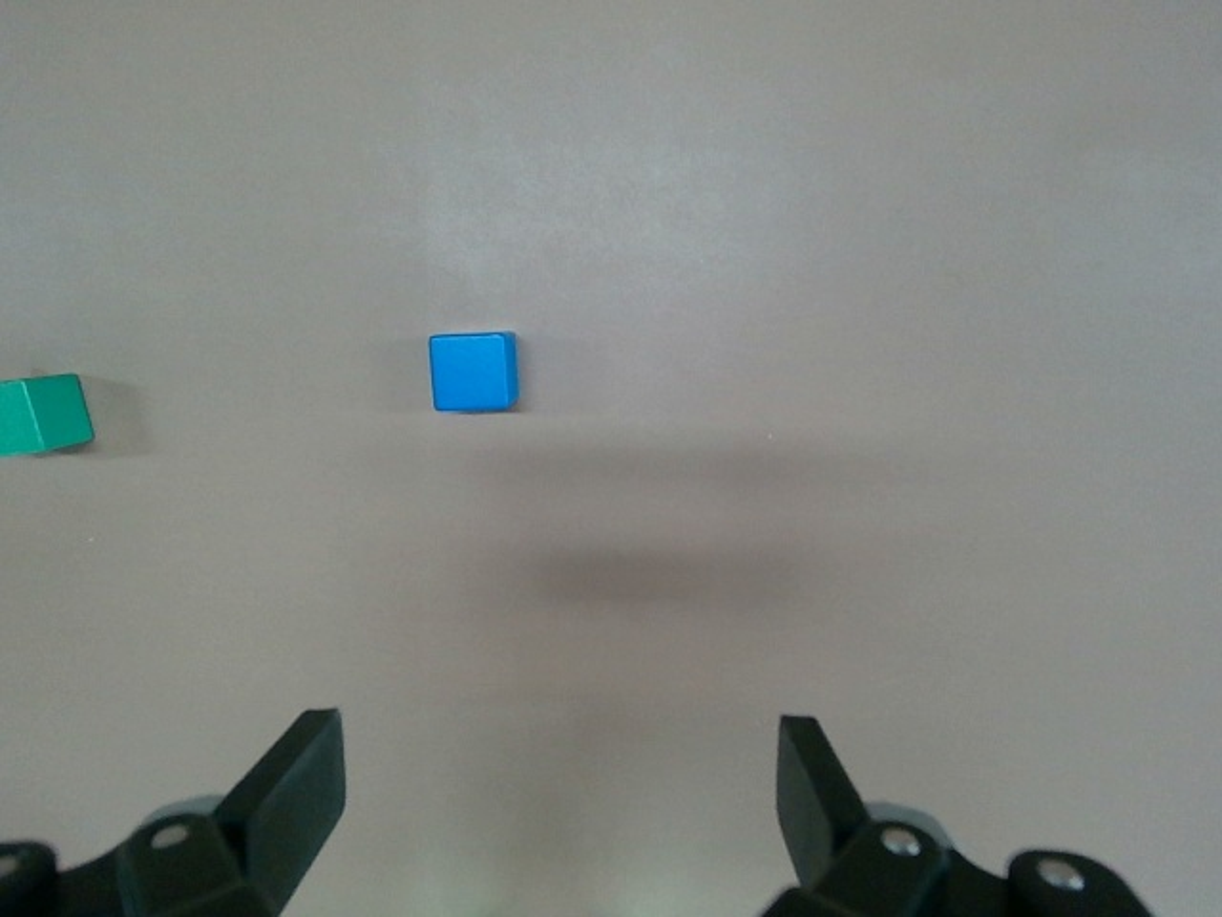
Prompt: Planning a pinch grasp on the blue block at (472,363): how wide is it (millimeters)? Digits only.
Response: 55

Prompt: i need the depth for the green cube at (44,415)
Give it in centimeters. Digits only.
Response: 50.2

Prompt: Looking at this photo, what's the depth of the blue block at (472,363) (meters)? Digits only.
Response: 0.484

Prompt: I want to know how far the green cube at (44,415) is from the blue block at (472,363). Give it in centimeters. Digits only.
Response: 30.0

